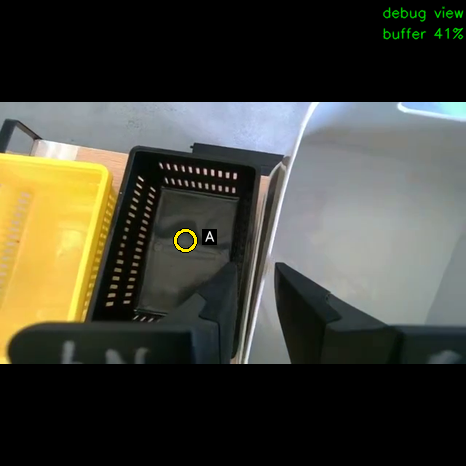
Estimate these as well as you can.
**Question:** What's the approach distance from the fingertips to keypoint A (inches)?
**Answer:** 5.1 inches.

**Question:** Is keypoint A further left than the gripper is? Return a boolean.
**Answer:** True

